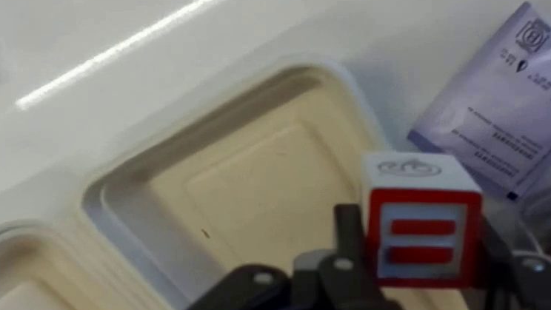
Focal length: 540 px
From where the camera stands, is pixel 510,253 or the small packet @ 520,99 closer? That's pixel 510,253.
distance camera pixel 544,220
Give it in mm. It's 261 mm away.
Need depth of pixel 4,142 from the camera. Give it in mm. 278 mm from the camera.
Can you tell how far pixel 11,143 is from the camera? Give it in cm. 27.8 cm from the camera.
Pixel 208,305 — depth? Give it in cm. Maybe 10.9 cm.
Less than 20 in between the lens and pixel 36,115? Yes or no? Yes
